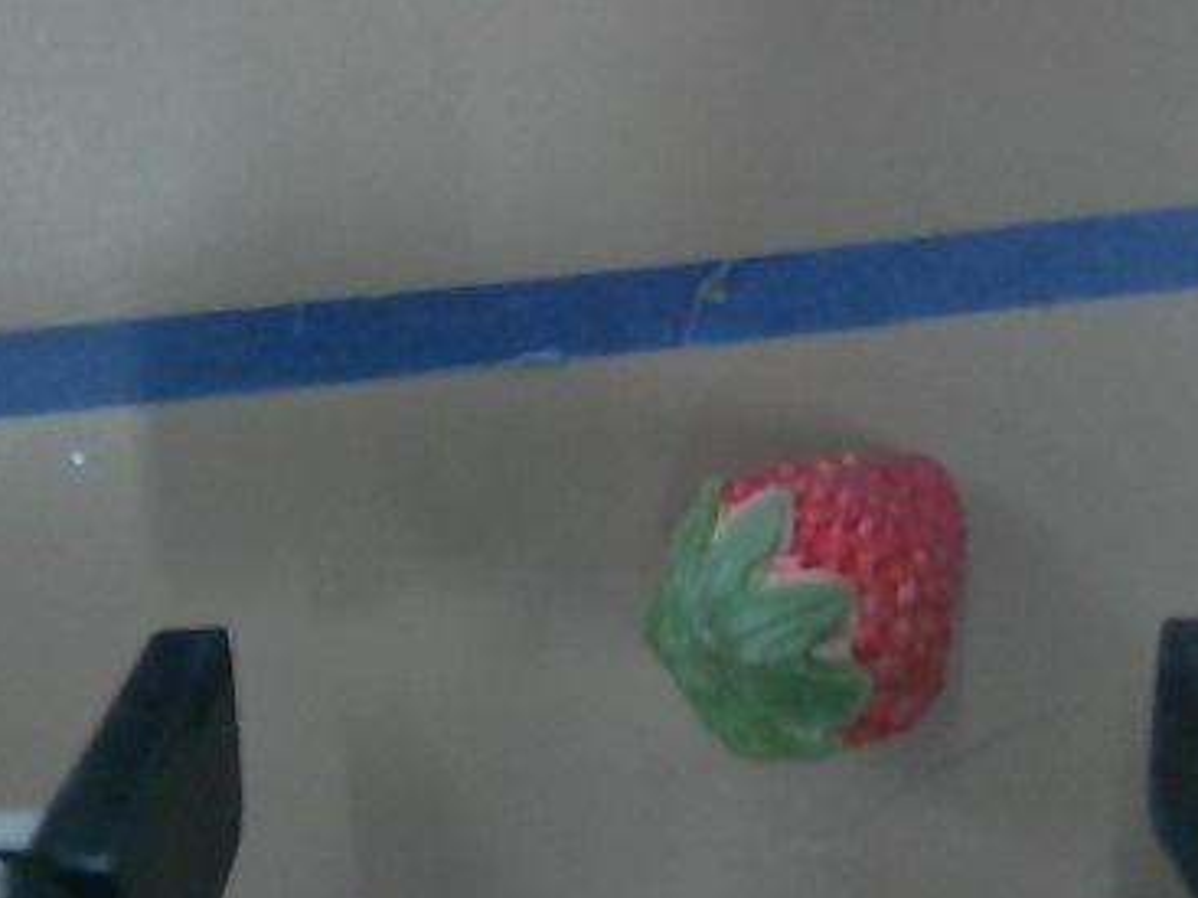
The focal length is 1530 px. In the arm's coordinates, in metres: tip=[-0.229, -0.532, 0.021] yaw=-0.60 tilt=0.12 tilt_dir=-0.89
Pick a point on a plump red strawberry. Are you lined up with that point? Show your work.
Plump red strawberry: pixel (811, 579)
Spot straight below the gripper: (690, 669)
Error right in the image ~ 0.012 m
Error up in the image ~ 0.012 m
Image right, in the arm's axes = (cos(yaw), sin(yaw)) = (cos(-0.60), sin(-0.60)) = (0.825, -0.565)
Image up, in the arm's axes = (-sin(yaw), cos(yaw)) = (0.565, 0.825)
Move = error right * image right + error up * image up = 0.012 * (0.825, -0.565) + 0.012 * (0.565, 0.825) = (0.017, 0.003) m
New position = tip + move = (-0.229, -0.532) + (0.017, 0.003) = (-0.212, -0.529) m
Length of the move = sqrt(0.017**2 + 0.003**2) = 0.017 m
Lined up (within 0.02 m)? 0.017 < 0.02, so yes
